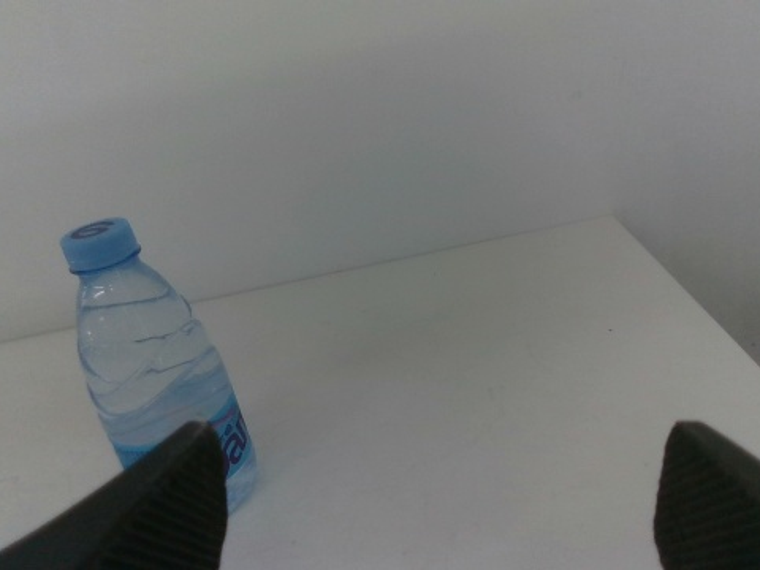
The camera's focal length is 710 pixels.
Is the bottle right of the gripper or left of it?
Left
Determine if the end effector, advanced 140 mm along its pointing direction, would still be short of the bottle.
Yes
